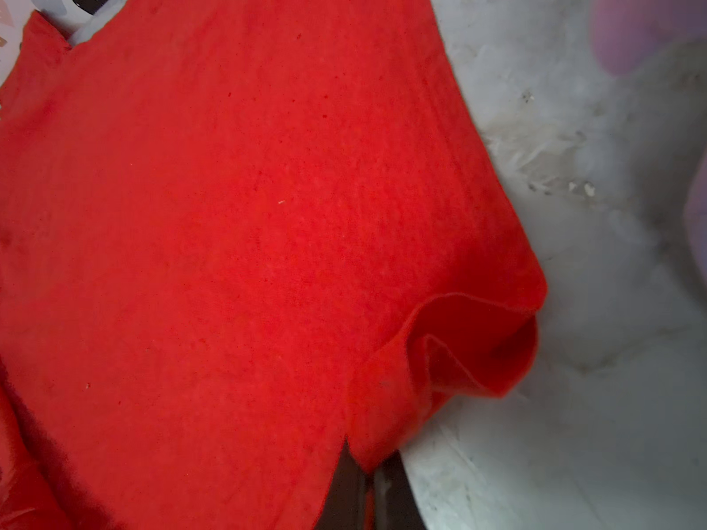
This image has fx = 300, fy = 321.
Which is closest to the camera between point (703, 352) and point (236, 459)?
point (703, 352)

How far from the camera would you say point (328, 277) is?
15.5 cm

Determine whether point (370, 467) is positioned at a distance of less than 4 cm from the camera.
no

